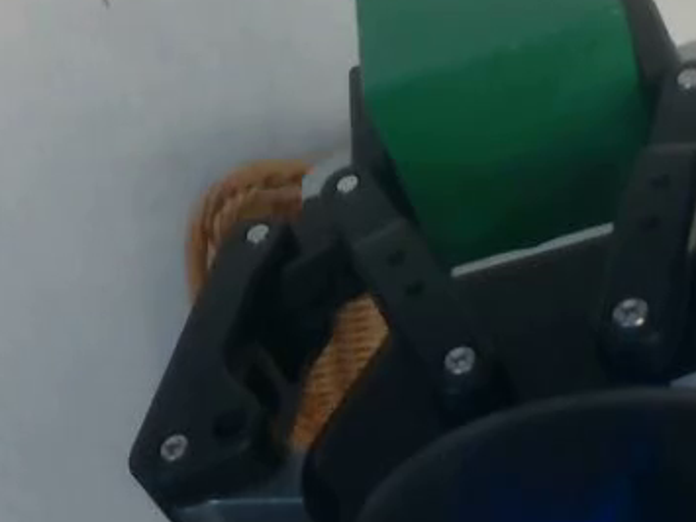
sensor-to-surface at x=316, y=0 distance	44.8 cm
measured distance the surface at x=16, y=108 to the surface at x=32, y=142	1.5 cm
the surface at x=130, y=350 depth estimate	53.7 cm
